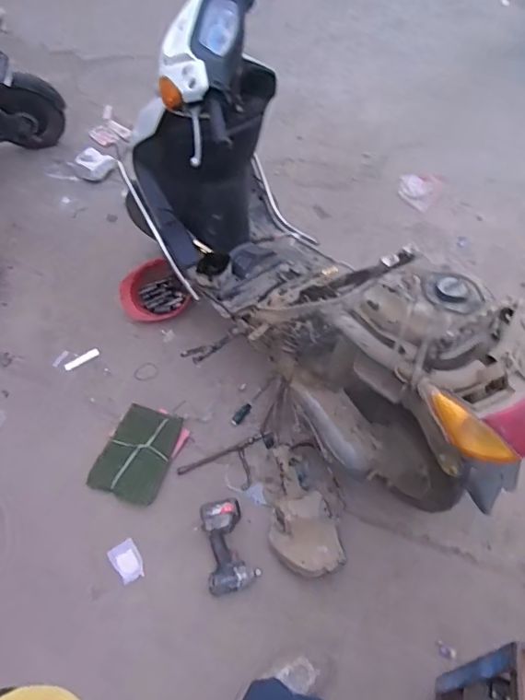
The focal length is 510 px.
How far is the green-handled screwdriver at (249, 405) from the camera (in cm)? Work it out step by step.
Edge pixels: (271, 375), (233, 425)
Real size parallel to the image plane ~ 21.7 cm
Size in the image = sqrt((271 - 233)**2 + (425 - 375)**2) = 63 px
Depth = focal length * real size / size in the image = 510 * 21.7 / 63 = 175.7 cm
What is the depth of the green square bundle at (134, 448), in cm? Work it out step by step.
Edge pixels: (155, 410), (117, 499)
Real size parallel to the image plane ~ 31.0 cm
Size in the image = sqrt((155 - 117)**2 + (499 - 410)**2) = 97 px
Depth = focal length * real size / size in the image = 510 * 31.0 / 97 = 163.0 cm
